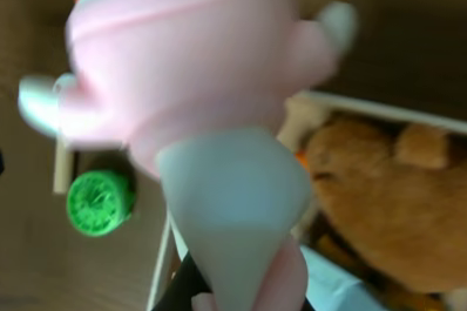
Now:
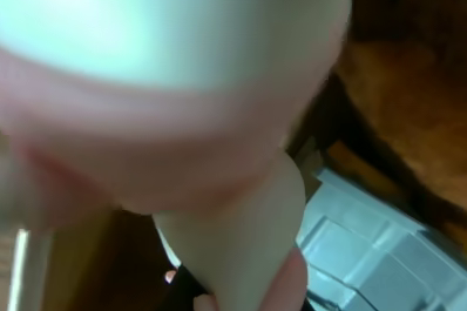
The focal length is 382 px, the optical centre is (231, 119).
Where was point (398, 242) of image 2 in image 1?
[347, 291]
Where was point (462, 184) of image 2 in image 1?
[379, 257]
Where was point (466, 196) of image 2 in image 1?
[383, 264]
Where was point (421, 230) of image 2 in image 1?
[359, 283]
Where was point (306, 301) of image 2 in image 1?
on the gripper
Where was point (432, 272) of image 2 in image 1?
[364, 308]
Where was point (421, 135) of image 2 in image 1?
[353, 228]
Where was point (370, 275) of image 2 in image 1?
out of view
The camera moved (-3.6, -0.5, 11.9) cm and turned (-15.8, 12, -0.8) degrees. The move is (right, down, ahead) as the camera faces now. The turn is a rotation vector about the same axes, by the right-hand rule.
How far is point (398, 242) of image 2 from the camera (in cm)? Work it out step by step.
Same point in image 1: (347, 291)
Lens distortion: small
Corrected for the turn = (347, 291) rotated by (15.8, -12, 0.8) degrees = (256, 172)
Disparity in x = 256 − 398 = -142 px
Pixels from centre = 256 − 231 = 25 px
Depth = (focal length × move right − pixels from centre × move ahead) ÷ disparity = (382 × (-3.6) − 25 × 11.9) ÷ (-142) = (-1375.2 − 297.5) ÷ (-142) = -1672.7 ÷ (-142) = 11.8 cm
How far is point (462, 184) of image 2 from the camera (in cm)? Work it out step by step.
Same point in image 1: (379, 257)
Lens distortion: small
Corrected for the turn = (379, 257) rotated by (15.8, -12, 0.8) degrees = (286, 143)
Disparity in x = 286 − 462 = -176 px
Pixels from centre = 286 − 231 = 55 px
Depth = (focal length × move right − pixels from centre × move ahead) ÷ disparity = (382 × (-3.6) − 55 × 11.9) ÷ (-176) = (-1375.2 − 654.5) ÷ (-176) = -2029.7 ÷ (-176) = 11.5 cm
